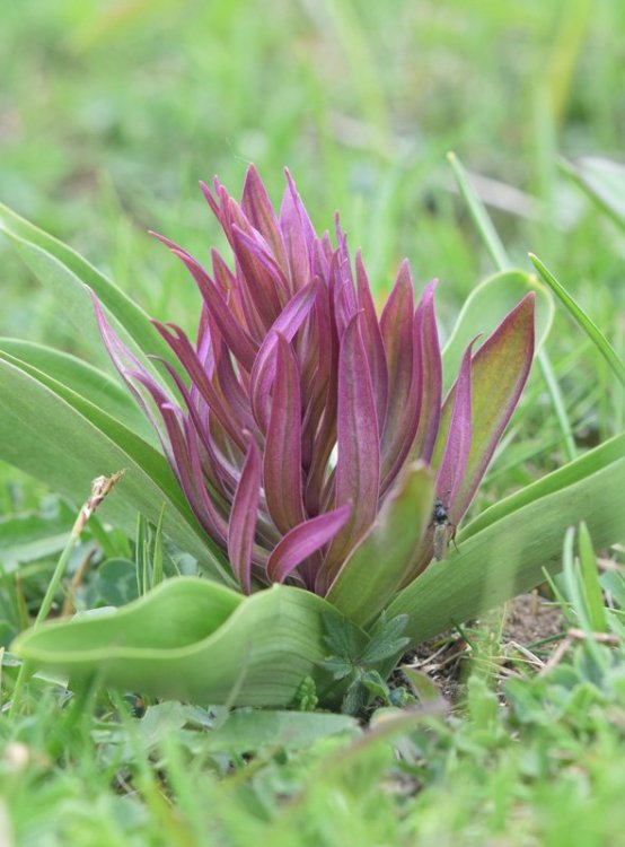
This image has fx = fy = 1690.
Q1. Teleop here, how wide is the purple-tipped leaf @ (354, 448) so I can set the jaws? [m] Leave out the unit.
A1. 0.006

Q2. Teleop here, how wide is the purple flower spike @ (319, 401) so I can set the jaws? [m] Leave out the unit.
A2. 0.061

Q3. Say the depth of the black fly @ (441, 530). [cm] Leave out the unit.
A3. 25.3

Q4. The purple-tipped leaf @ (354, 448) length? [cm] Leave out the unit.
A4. 4.1

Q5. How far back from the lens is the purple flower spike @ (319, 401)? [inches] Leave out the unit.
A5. 10.3

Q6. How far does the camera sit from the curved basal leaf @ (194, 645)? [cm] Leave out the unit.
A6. 22.0

